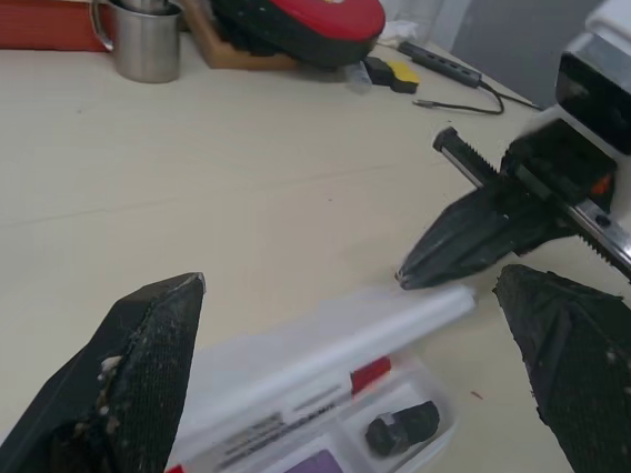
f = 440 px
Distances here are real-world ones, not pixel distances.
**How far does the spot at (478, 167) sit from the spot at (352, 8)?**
Just about 432 millimeters.

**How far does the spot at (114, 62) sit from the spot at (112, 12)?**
Just about 63 millimeters.

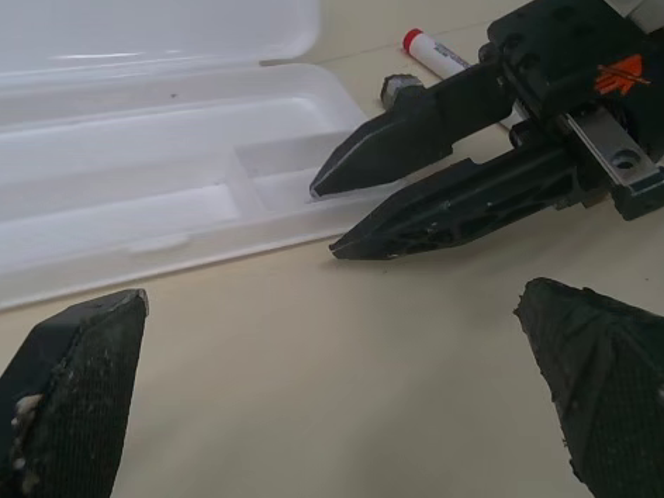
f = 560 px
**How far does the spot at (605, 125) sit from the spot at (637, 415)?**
Just about 116 millimeters.

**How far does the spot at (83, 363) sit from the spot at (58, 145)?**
Just about 183 millimeters.

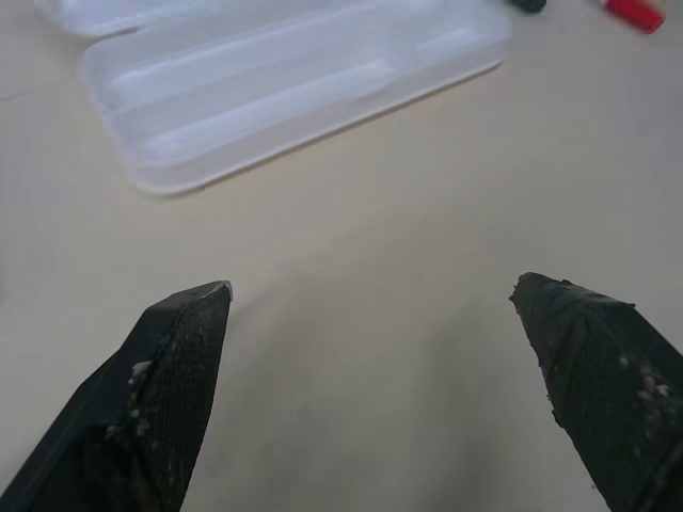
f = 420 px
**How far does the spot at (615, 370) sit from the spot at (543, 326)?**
Just about 23 millimeters.

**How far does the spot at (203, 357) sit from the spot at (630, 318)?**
Just about 77 millimeters.

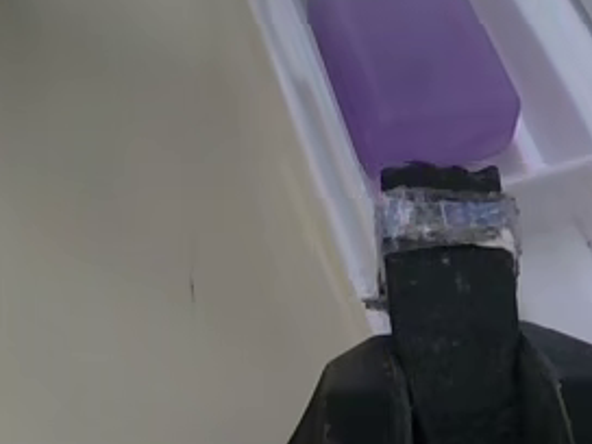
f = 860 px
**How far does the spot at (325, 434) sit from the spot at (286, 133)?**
Just about 91 millimeters.

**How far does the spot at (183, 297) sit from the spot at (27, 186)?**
Just about 36 millimeters.

